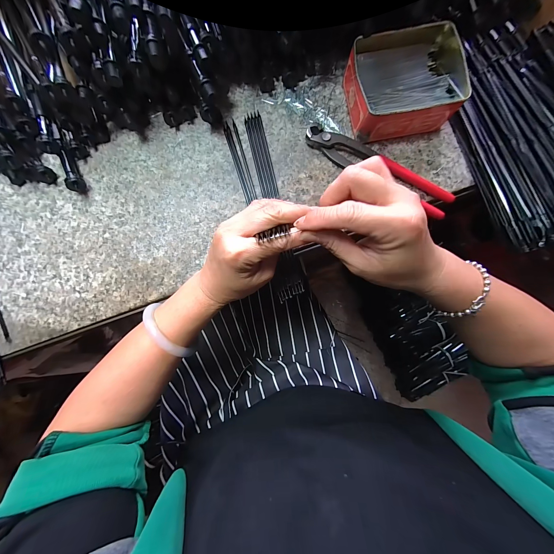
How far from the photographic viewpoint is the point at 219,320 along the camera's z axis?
1.487ft

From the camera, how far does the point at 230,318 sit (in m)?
0.475

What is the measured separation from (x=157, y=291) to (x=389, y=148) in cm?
34.8

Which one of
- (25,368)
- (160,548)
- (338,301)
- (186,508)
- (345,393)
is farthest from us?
(338,301)

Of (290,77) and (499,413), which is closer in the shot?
(499,413)

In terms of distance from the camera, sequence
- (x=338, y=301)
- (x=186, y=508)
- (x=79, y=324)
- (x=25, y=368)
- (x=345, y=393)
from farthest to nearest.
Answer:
(x=338, y=301) > (x=25, y=368) > (x=345, y=393) > (x=79, y=324) > (x=186, y=508)

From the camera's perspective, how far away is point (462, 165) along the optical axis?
0.984 feet

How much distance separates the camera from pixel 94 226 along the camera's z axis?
29.7cm

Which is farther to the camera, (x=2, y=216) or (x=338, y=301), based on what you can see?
(x=338, y=301)

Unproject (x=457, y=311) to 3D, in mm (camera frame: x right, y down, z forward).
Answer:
(163, 31, 210)

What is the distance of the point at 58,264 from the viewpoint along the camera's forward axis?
29.4cm

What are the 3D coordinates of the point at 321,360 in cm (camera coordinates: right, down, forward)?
(7.9, 14.7, 41.2)

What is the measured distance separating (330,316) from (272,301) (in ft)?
2.255

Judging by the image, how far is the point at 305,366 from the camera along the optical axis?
1.327ft

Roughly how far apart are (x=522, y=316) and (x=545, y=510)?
0.450 ft

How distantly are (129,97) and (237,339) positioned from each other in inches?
15.81

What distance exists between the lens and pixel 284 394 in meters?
0.348

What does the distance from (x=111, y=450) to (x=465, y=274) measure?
348 millimetres

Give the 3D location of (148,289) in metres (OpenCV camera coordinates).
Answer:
(-0.160, 0.015, 0.290)

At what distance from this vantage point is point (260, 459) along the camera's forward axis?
0.230 meters

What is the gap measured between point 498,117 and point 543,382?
316 millimetres

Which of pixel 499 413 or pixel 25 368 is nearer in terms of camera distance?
pixel 499 413

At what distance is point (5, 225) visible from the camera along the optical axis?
297mm
